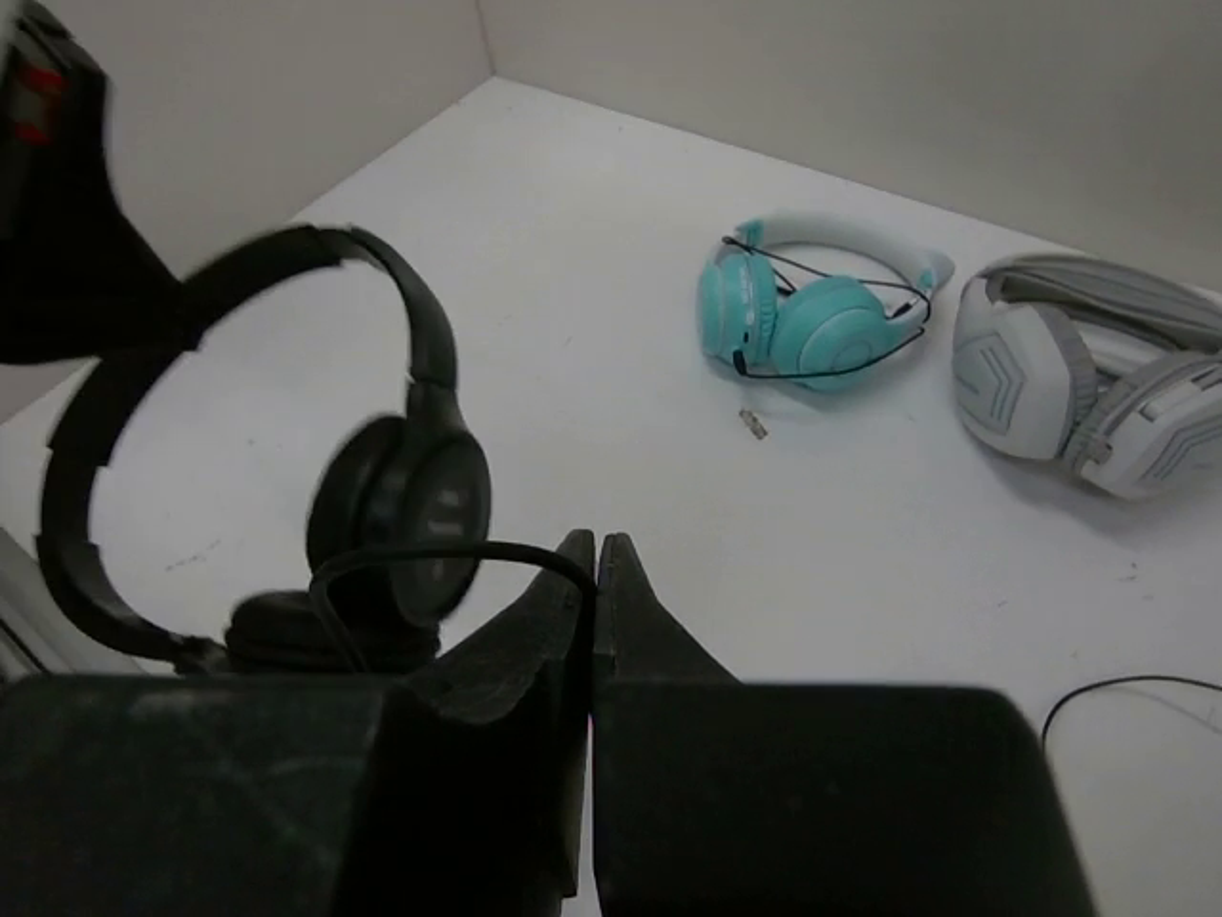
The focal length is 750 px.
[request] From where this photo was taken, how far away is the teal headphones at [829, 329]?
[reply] 51.4 centimeters.
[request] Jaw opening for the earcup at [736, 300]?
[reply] 5.8 centimeters.
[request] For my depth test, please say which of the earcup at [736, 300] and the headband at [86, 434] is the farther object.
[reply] The earcup.
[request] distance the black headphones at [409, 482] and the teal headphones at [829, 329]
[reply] 36.0 centimeters.
